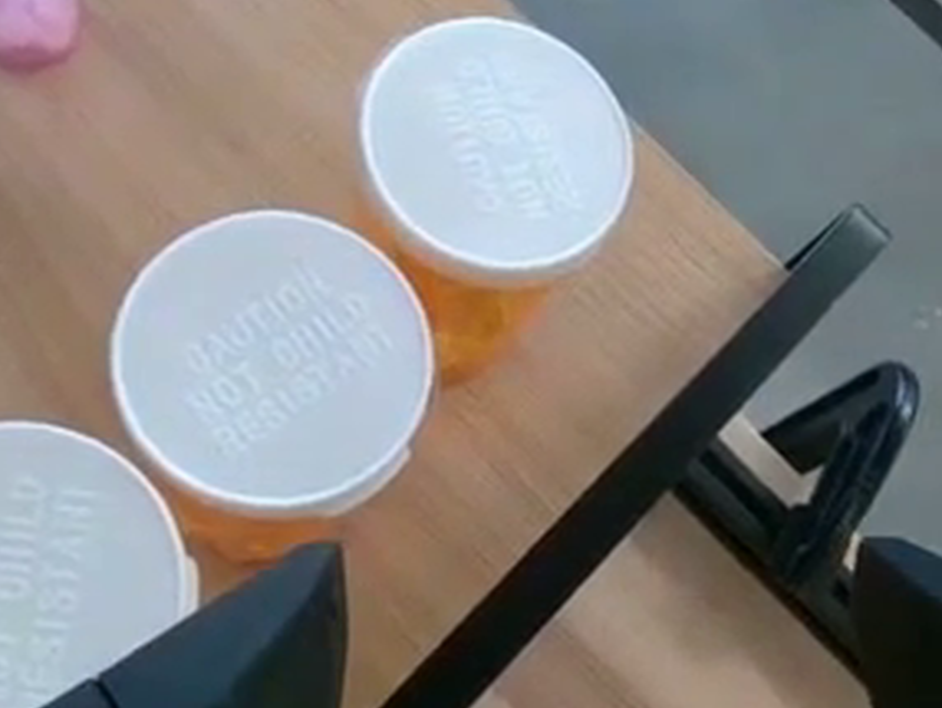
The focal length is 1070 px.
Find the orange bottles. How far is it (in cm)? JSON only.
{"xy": [271, 373], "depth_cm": 15.1}
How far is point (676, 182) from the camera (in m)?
0.259
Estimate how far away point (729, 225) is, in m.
0.259
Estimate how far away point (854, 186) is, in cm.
156.5
